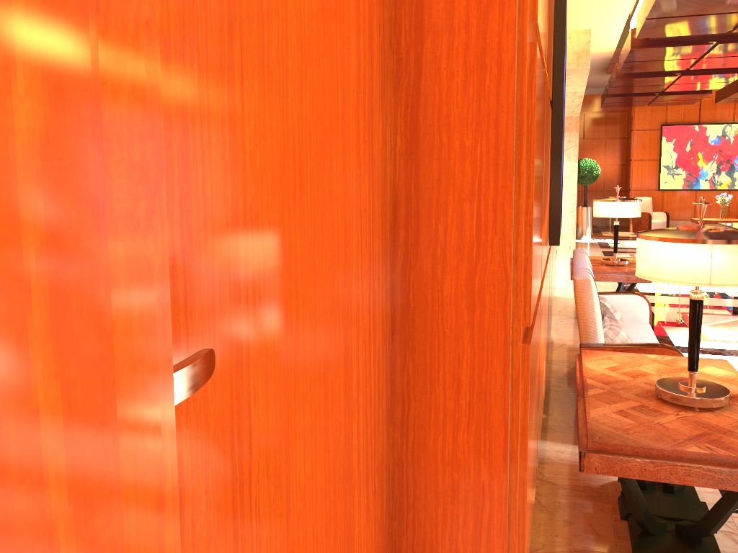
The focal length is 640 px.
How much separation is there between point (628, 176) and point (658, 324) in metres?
14.0

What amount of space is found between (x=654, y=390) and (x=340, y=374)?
5.99 feet

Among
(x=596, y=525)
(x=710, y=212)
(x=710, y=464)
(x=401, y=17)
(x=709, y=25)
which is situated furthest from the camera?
(x=710, y=212)

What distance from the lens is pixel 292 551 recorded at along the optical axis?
1149mm

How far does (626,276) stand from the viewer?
6003 mm

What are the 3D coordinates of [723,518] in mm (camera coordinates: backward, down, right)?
(-2335, 980, 1295)

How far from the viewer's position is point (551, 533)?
8.83 ft

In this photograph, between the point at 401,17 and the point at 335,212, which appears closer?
the point at 335,212

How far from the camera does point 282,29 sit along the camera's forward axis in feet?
3.44

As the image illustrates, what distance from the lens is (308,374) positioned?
1.20 m

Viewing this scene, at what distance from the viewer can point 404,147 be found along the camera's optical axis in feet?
5.57

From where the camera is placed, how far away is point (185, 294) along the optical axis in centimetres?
80

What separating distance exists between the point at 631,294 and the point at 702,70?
8.22 meters

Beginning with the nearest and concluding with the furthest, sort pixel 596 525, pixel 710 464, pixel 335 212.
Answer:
pixel 335 212, pixel 710 464, pixel 596 525

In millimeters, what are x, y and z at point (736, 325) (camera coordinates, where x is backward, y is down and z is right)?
(-6412, 752, 3694)

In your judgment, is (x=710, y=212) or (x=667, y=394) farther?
(x=710, y=212)

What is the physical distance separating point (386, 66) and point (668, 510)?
2204mm

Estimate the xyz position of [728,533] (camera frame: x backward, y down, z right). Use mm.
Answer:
(-2683, 1187, 1509)

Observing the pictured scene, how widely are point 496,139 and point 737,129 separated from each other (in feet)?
57.6

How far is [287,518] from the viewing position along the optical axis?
3.68 ft

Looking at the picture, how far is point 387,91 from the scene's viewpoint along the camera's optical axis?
1668mm

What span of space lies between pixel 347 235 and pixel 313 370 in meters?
0.32
